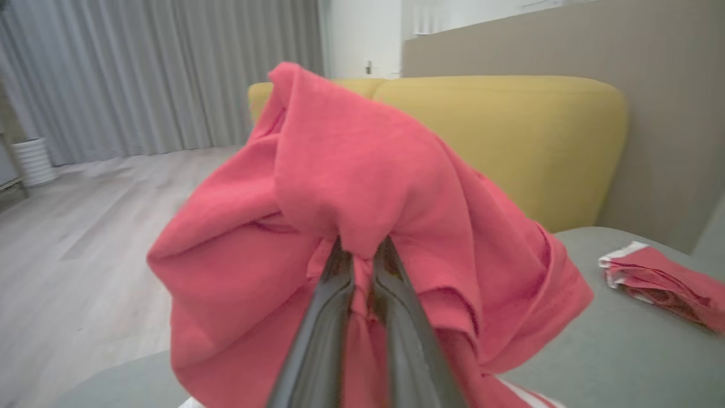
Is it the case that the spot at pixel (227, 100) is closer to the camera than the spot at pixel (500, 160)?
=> no
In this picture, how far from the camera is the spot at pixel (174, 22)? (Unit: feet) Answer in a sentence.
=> The distance from the camera to the spot at pixel (174, 22) is 8.8ft.
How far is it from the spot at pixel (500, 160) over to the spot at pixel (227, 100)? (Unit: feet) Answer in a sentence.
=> The vector from the spot at pixel (500, 160) to the spot at pixel (227, 100) has a length of 10.8ft.
